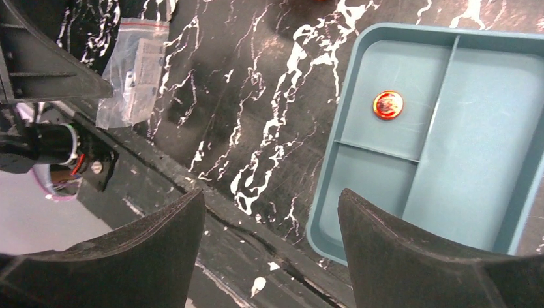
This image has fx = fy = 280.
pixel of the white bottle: not visible
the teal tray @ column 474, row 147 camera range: 23.6 cm
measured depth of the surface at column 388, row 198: 26.5 cm
